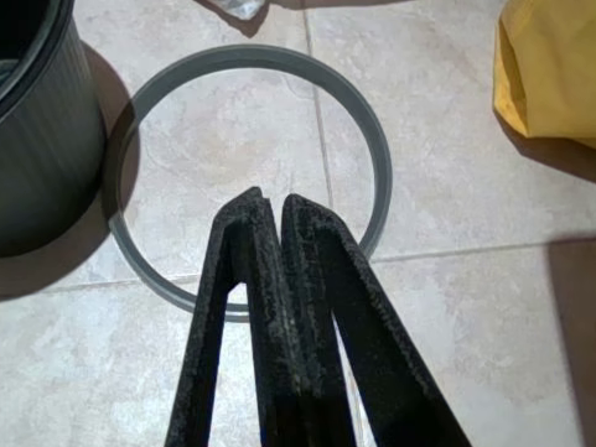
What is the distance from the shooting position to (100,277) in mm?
685

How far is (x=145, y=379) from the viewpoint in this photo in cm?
66.0

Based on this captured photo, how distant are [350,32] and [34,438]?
18.31 inches

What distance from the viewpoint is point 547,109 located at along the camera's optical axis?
677mm

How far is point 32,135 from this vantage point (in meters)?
0.513

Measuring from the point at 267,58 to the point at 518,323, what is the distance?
328 mm

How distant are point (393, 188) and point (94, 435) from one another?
33.5 centimetres

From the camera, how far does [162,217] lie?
27.79 inches

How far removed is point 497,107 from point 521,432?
28.3cm

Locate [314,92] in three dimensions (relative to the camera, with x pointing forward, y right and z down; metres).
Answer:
(0.747, 0.012, -0.121)

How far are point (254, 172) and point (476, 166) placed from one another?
198 millimetres

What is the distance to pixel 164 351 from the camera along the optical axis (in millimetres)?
668

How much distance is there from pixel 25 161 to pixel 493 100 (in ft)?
1.407

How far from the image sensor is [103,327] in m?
0.672

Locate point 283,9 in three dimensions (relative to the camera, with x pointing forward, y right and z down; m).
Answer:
(0.770, -0.017, -0.204)

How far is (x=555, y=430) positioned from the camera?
66.5 centimetres

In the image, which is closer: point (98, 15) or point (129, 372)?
point (129, 372)

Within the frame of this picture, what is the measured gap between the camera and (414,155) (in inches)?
28.85

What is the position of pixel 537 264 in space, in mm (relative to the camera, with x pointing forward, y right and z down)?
(708, 203, 36)
